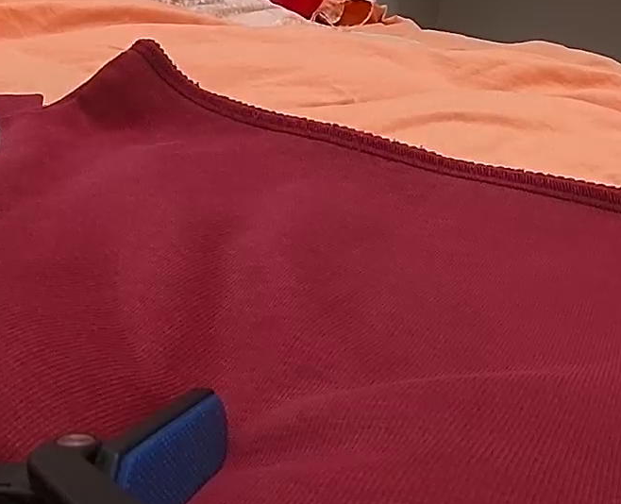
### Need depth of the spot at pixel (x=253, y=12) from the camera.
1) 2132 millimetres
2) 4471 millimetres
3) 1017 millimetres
3)

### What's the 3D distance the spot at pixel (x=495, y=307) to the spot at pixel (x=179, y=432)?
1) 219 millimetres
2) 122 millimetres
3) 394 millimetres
2)

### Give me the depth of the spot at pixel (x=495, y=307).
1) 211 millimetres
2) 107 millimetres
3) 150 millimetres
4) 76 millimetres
1)

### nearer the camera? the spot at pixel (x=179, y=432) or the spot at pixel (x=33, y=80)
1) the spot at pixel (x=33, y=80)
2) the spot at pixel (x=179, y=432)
2)

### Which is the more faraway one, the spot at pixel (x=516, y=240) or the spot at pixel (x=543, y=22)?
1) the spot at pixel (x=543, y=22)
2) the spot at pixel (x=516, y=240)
1)

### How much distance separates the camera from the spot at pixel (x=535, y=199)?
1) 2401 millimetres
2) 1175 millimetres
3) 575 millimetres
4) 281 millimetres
4)

